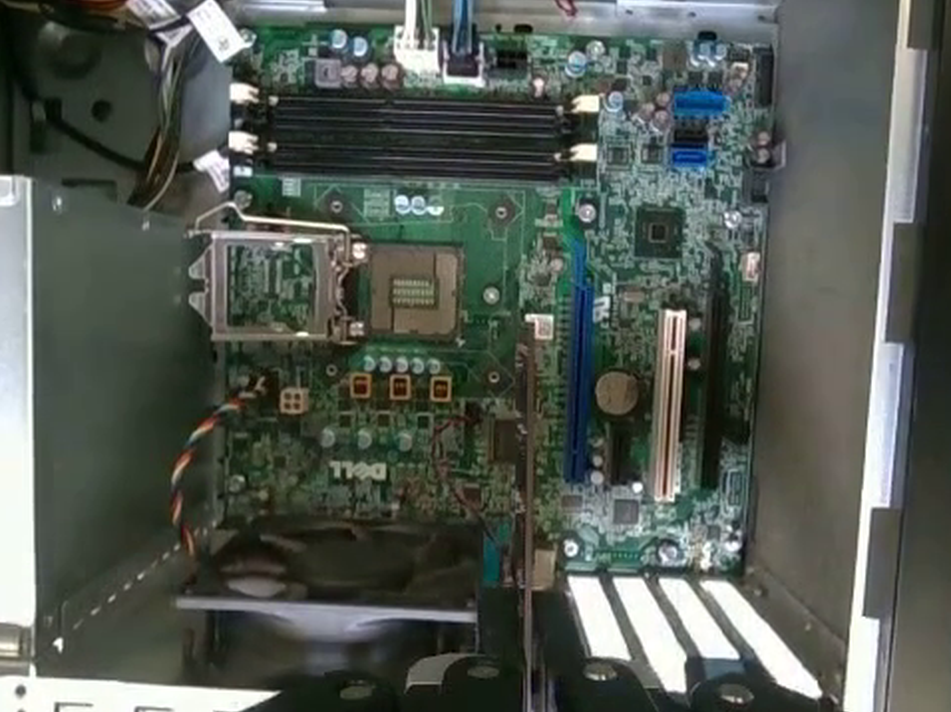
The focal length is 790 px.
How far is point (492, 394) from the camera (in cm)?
36.5
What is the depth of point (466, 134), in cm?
35.0
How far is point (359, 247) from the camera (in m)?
0.36
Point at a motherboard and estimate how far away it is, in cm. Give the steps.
Pixel: (488, 273)
Endpoints: (201, 273), (761, 308)
Apparent span = √((761 - 201)² + (308 - 273)²) = 561 px
True span ≈ 25.0 cm
Distance from the camera = focal length × true span / apparent span = 790 × 25.0 / 561 = 35.2 cm
